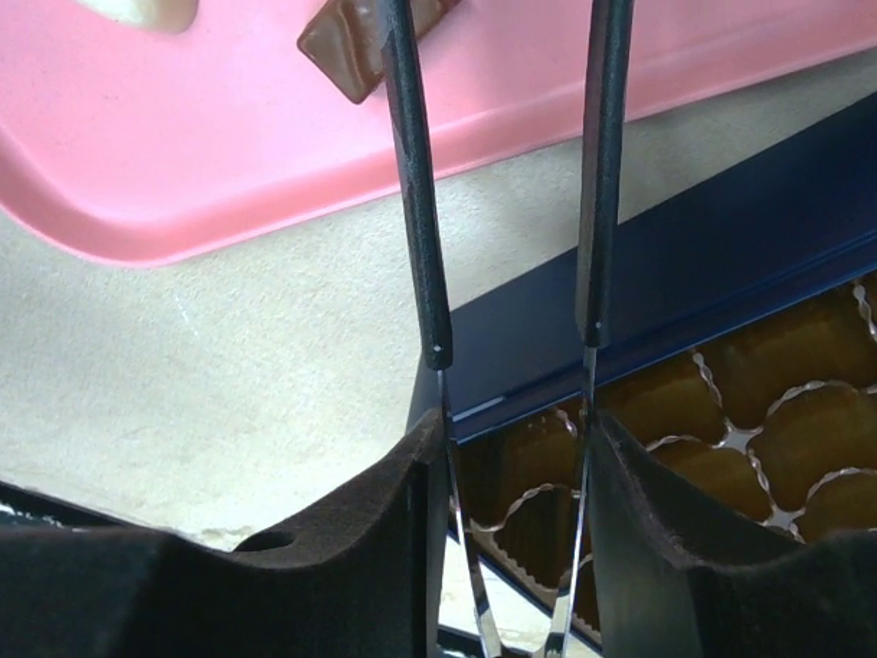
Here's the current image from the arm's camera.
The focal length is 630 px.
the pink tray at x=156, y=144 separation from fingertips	12.6 centimeters
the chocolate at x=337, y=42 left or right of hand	left
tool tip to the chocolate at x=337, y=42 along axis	6.1 centimeters
